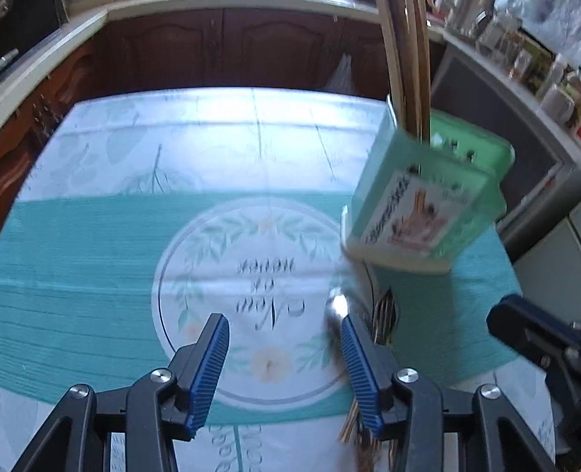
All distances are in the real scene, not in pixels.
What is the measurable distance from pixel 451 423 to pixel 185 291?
0.222 meters

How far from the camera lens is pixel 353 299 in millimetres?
254

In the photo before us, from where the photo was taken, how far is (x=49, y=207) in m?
0.261

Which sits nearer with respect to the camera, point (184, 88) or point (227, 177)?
point (227, 177)

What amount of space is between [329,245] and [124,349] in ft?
0.689

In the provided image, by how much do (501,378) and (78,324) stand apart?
414 mm

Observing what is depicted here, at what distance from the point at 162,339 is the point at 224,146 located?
242mm

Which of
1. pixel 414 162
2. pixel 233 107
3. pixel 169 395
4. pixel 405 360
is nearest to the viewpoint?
pixel 169 395

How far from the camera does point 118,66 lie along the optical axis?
672mm

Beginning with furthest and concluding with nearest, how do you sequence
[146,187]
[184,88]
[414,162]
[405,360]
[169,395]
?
[184,88]
[146,187]
[405,360]
[414,162]
[169,395]

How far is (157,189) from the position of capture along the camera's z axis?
29.6cm

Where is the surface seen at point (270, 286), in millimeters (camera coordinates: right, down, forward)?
(-18, 44, 251)

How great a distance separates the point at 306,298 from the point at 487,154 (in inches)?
8.48

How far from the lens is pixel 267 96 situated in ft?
1.427

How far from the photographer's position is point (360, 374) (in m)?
0.086

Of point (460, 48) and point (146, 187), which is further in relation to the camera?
point (460, 48)

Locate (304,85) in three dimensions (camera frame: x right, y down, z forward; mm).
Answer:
(46, -496, 873)

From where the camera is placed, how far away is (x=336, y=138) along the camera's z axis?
39.1 centimetres

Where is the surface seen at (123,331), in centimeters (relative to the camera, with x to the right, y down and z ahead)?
(-13.9, 7.9, 20.5)

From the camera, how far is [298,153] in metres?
0.358

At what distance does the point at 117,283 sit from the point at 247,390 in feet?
0.484

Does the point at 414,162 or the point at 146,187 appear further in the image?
the point at 146,187

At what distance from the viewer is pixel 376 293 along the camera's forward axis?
0.260 metres
